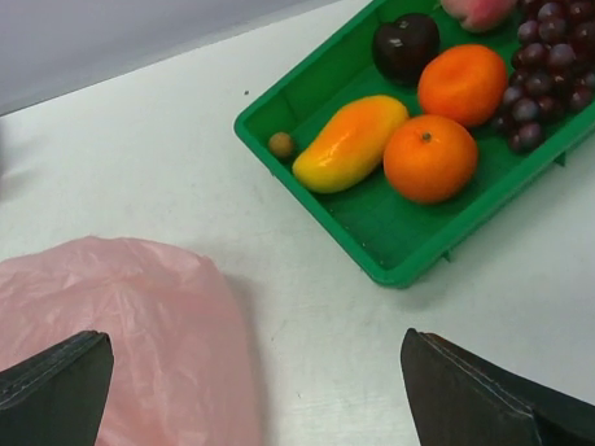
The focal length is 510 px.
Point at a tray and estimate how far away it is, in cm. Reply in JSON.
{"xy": [415, 272], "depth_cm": 38.7}
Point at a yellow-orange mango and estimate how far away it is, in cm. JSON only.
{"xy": [349, 143], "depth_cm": 46.0}
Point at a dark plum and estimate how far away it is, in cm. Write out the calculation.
Position in the image: (405, 46)
Edges: (380, 26), (427, 62)
Apparent size = sqrt((427 - 380)^2 + (62 - 26)^2) = 59 px
True size: about 5.7 cm
Distance = focal length * true size / apparent size = 510 * 5.7 / 59 = 49.3 cm
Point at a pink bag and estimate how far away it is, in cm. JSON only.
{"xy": [141, 337], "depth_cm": 39.5}
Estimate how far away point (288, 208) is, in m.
0.522
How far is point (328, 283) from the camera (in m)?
0.474
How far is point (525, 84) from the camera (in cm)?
41.9
